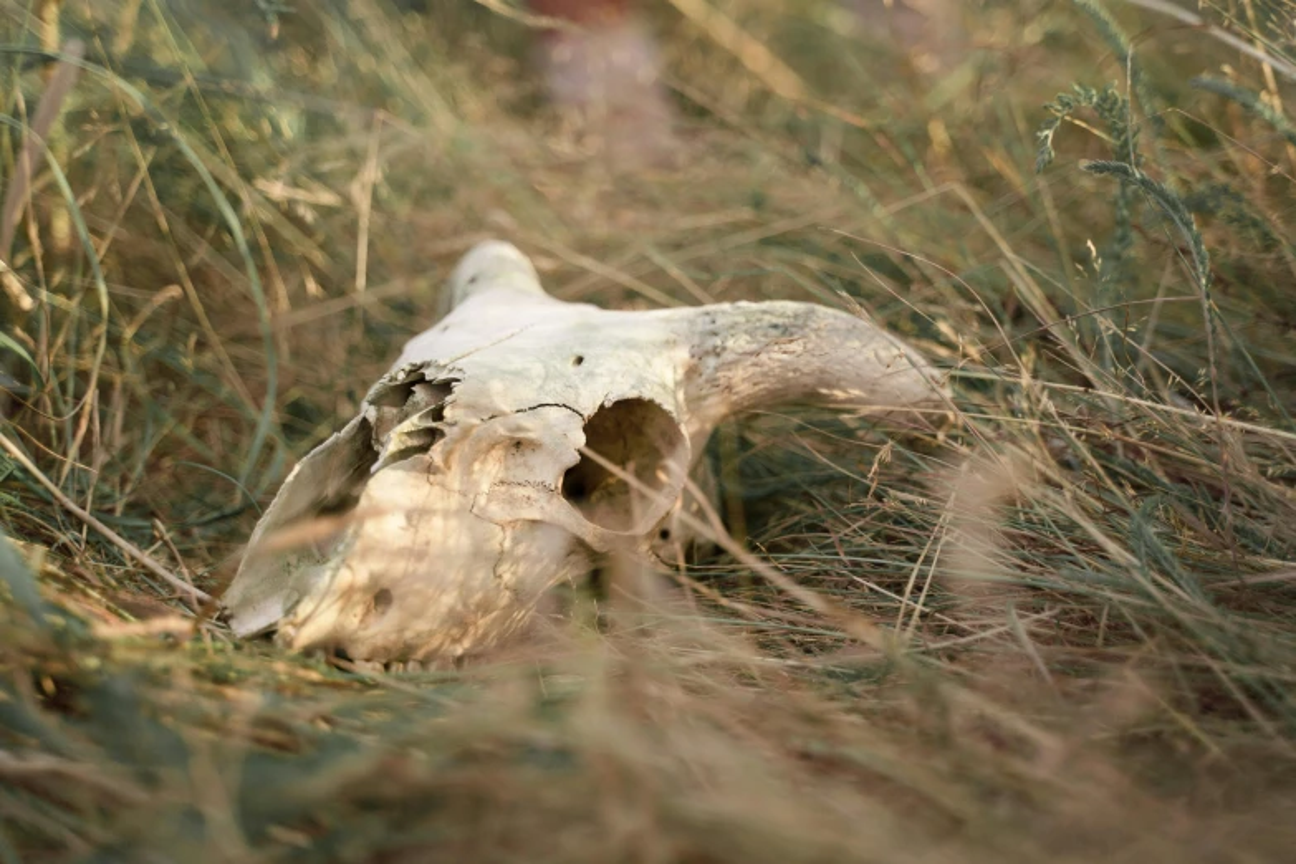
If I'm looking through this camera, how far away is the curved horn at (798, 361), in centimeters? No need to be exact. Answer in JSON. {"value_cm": 50}
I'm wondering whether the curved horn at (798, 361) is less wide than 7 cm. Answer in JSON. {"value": true}
